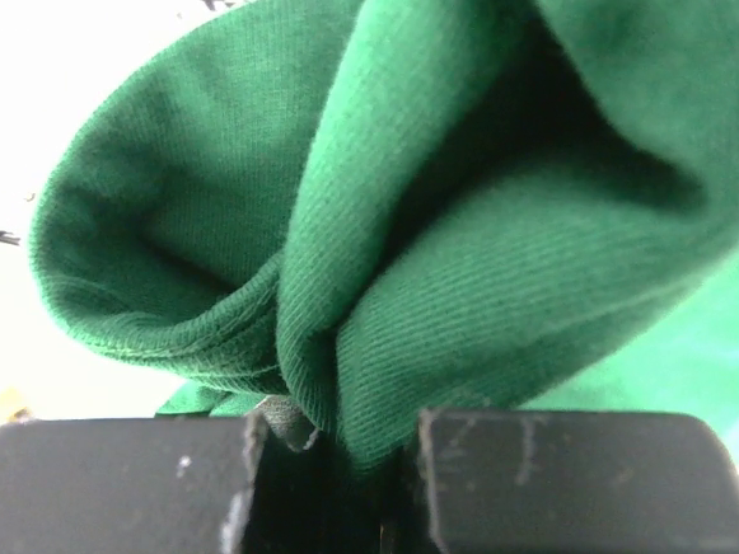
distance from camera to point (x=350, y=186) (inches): 3.4
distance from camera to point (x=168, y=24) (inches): 11.8
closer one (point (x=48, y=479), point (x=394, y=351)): point (x=48, y=479)
